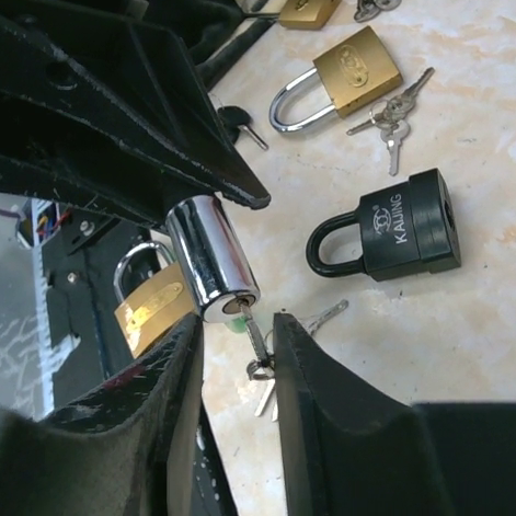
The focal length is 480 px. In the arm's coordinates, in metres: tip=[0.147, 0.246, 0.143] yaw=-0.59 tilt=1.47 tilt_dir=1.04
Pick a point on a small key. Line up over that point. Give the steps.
Small key: at (394, 135)
Where the gripper would land: (241, 321)
Offset right in the picture ≈ 0.045 m
Offset up in the picture ≈ 0.177 m
Picture right, in the arm's axes = (cos(yaw), sin(yaw)) = (cos(-0.59), sin(-0.59)) = (0.831, -0.556)
Picture up, in the arm's axes = (-sin(yaw), cos(yaw)) = (0.556, 0.831)
Move = offset right × picture right + offset up × picture up = 0.045 × (0.831, -0.556) + 0.177 × (0.556, 0.831) = (0.136, 0.122) m
New position = tip + move = (0.147, 0.246) + (0.136, 0.122) = (0.283, 0.368) m
Distance to move = √(0.136² + 0.122²) = 0.183 m
Lined up to begin with (within 0.02 m)? 0.183 ≥ 0.02, so no
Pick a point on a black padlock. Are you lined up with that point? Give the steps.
Black padlock: at (403, 215)
Where the gripper would land: (241, 321)
Offset right in the picture ≈ 0.041 m
Offset up in the picture ≈ 0.096 m
Picture right, in the arm's axes = (cos(yaw), sin(yaw)) = (cos(-0.59), sin(-0.59)) = (0.831, -0.556)
Picture up, in the arm's axes = (-sin(yaw), cos(yaw)) = (0.556, 0.831)
Move = offset right × picture right + offset up × picture up = 0.041 × (0.831, -0.556) + 0.096 × (0.556, 0.831) = (0.087, 0.057) m
New position = tip + move = (0.147, 0.246) + (0.087, 0.057) = (0.234, 0.303) m
Distance to move = √(0.087² + 0.057²) = 0.104 m
Lined up (within 0.02 m)? 0.104 ≥ 0.02, so no
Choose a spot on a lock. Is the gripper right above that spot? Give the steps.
Lock: at (355, 69)
Where the gripper would land: (241, 321)
Offset right in the picture ≈ 0.031 m
Offset up in the picture ≈ 0.238 m
Picture right, in the arm's axes = (cos(yaw), sin(yaw)) = (cos(-0.59), sin(-0.59)) = (0.831, -0.556)
Picture up, in the arm's axes = (-sin(yaw), cos(yaw)) = (0.556, 0.831)
Move = offset right × picture right + offset up × picture up = 0.031 × (0.831, -0.556) + 0.238 × (0.556, 0.831) = (0.158, 0.181) m
New position = tip + move = (0.147, 0.246) + (0.158, 0.181) = (0.305, 0.427) m
Distance to move = √(0.158² + 0.181²) = 0.240 m
Lined up (within 0.02 m)? 0.240 ≥ 0.02, so no
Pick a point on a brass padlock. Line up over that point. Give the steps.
Brass padlock: at (313, 12)
Where the gripper would land: (241, 321)
Offset right in the picture ≈ 0.006 m
Offset up in the picture ≈ 0.336 m
Picture right, in the arm's axes = (cos(yaw), sin(yaw)) = (cos(-0.59), sin(-0.59)) = (0.831, -0.556)
Picture up, in the arm's axes = (-sin(yaw), cos(yaw)) = (0.556, 0.831)
Move = offset right × picture right + offset up × picture up = 0.006 × (0.831, -0.556) + 0.336 × (0.556, 0.831) = (0.192, 0.276) m
New position = tip + move = (0.147, 0.246) + (0.192, 0.276) = (0.339, 0.522) m
Distance to move = √(0.192² + 0.276²) = 0.336 m
Lined up to begin with (within 0.02 m)? 0.336 ≥ 0.02, so no
